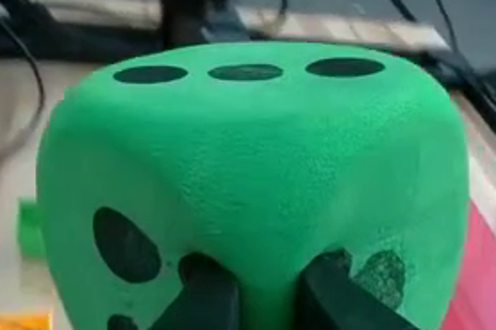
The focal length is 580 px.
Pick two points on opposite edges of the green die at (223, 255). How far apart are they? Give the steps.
Actual span ~ 9.6 cm
Endpoints: (49, 255), (461, 255)
Apparent span = 461 - 49 = 412 px
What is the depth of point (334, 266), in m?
0.102
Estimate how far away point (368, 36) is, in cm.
78.9
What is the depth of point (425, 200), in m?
0.119
